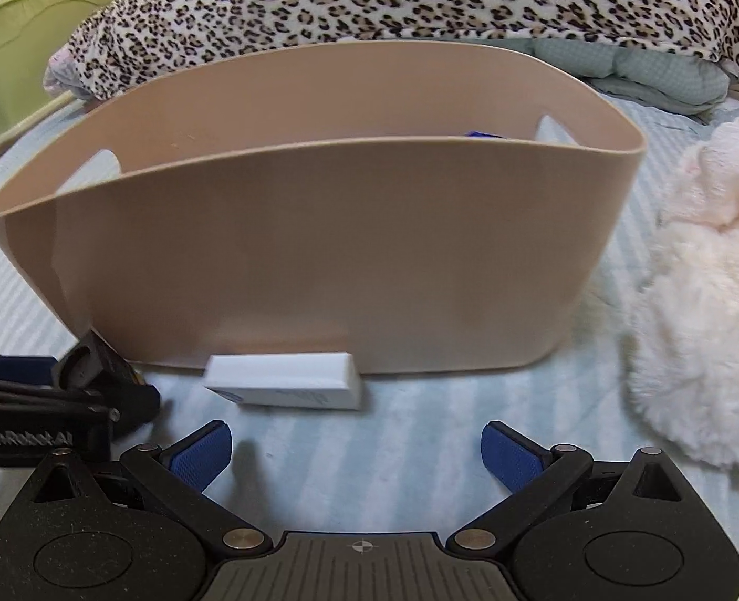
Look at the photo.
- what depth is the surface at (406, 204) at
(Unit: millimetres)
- 102 mm.
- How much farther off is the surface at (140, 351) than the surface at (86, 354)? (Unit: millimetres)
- 27 mm.
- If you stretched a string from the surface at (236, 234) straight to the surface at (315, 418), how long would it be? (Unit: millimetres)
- 88 mm.
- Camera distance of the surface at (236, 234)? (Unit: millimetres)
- 108 mm.
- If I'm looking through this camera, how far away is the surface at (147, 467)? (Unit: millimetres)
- 73 mm.
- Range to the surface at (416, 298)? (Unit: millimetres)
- 130 mm.
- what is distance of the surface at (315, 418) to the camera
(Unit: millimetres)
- 160 mm.
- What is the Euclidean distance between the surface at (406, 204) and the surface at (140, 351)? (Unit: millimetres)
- 142 mm.
